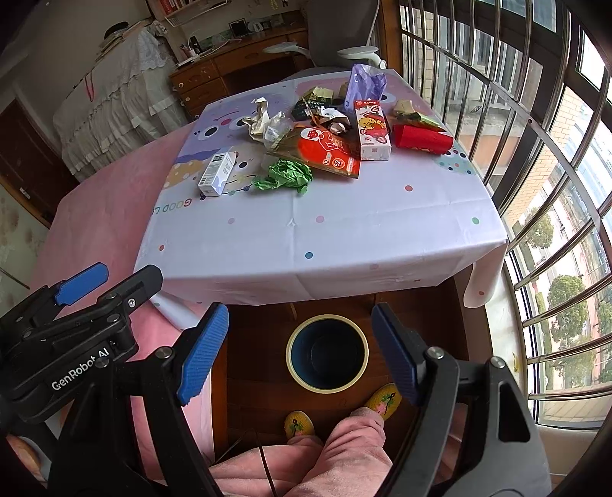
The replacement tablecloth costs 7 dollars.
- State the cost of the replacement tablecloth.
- The replacement tablecloth costs 7 dollars.
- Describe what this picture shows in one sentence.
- A black gripper is held in front of a cloth-covered table strewn with wrappers and small boxes, with an open bin on the floor below and a barred window to the right.
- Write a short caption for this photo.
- Packaging scattered on a table by a barred window, ready for tidying.
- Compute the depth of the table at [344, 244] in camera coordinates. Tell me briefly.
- Estimated at 0.328 metres.
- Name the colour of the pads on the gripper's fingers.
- The pads on the gripper's fingers are blue.
